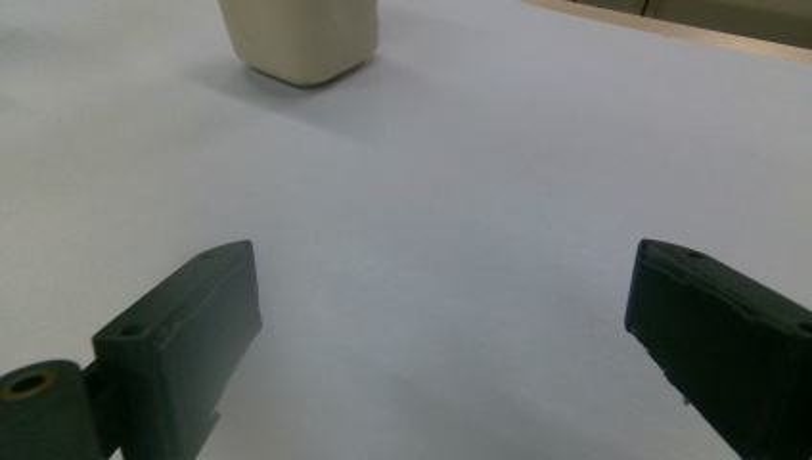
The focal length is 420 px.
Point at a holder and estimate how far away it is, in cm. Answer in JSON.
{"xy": [299, 39], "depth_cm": 23.8}
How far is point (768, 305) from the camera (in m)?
0.065
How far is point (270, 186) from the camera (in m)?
0.200
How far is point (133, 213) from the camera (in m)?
0.186
